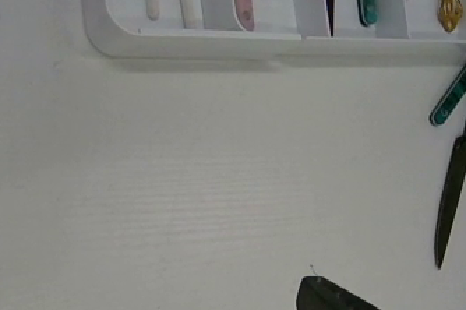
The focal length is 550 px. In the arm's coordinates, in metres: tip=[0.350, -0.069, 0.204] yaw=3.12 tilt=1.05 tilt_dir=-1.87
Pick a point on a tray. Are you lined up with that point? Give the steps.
Tray: pixel (198, 41)
Spot straight below the gripper: (16, 280)
Error right in the picture ≈ 0.098 m
Error up in the picture ≈ 0.148 m
Picture right, in the arm's axes = (cos(yaw), sin(yaw)) = (cos(3.12), sin(3.12)) = (-1.000, 0.022)
Picture up, in the arm's axes = (-sin(yaw), cos(yaw)) = (-0.022, -1.000)
Move = error right × picture right + error up × picture up = 0.098 × (-1.000, 0.022) + 0.148 × (-0.022, -1.000) = (-0.101, -0.146) m
New position = tip + move = (0.350, -0.069) + (-0.101, -0.146) = (0.249, -0.215) m
Distance to move = √((-0.101)² + (-0.146)²) = 0.178 m
Lined up (within 0.02 m)? 0.178 ≥ 0.02, so no
